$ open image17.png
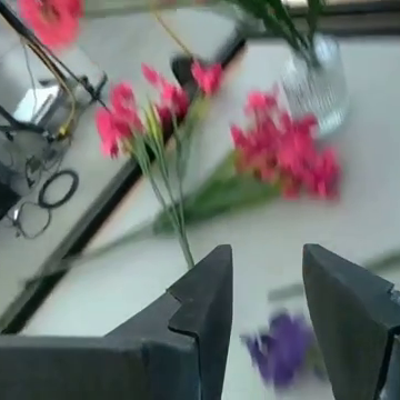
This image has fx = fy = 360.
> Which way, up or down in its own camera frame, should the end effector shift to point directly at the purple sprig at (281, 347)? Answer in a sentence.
To point straight at the purple sprig at (281, 347), the robot's hand shifts in its camera picture down.
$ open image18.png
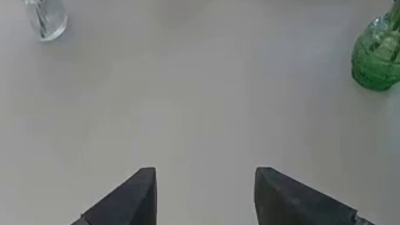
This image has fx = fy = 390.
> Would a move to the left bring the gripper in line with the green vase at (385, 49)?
no
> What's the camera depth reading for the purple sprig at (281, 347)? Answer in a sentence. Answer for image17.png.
The camera is separated from the purple sprig at (281, 347) by 24 cm.
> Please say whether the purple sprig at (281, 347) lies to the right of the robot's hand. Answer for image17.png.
yes
